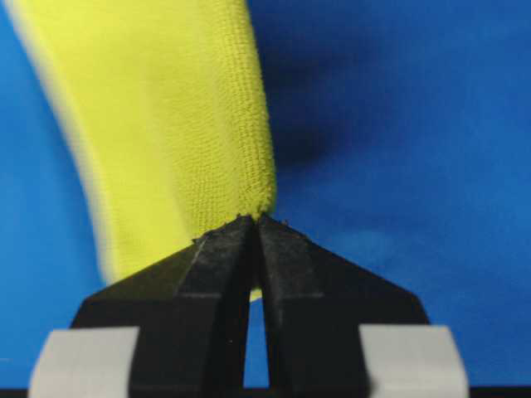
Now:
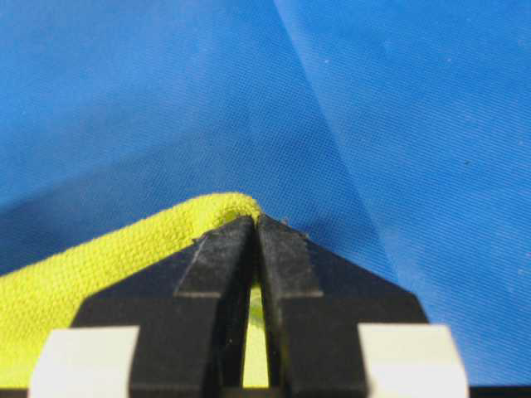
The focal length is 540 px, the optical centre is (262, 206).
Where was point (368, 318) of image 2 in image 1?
on the gripper
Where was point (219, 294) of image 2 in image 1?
on the gripper
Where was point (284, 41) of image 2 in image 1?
out of view
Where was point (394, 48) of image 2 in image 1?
out of view
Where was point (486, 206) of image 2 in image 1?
out of view
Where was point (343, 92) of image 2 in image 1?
out of view
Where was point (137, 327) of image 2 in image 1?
on the gripper
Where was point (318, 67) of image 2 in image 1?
out of view
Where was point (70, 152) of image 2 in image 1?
out of view
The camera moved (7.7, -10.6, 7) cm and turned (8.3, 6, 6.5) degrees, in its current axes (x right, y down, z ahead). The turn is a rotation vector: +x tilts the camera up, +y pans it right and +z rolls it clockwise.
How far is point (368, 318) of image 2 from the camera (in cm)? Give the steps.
In image 1: it moves with the camera, so can't triangulate
Depth by eye ≈ 8.1 cm
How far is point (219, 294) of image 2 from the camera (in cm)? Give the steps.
In image 1: it moves with the camera, so can't triangulate
Depth by eye ≈ 8.8 cm
